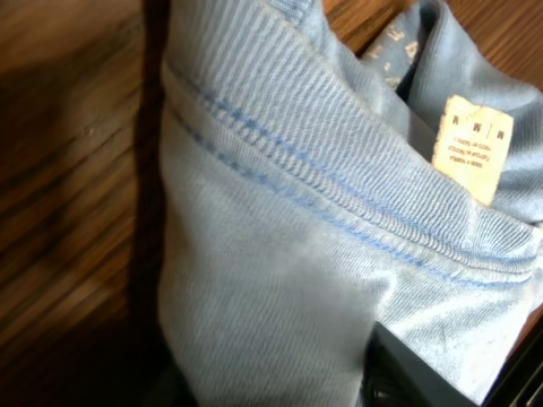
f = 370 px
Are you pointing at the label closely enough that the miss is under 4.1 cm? No
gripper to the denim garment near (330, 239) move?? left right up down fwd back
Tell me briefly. It needs 1.0 cm right, 3.3 cm up and 0.6 cm back.
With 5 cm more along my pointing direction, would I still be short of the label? No
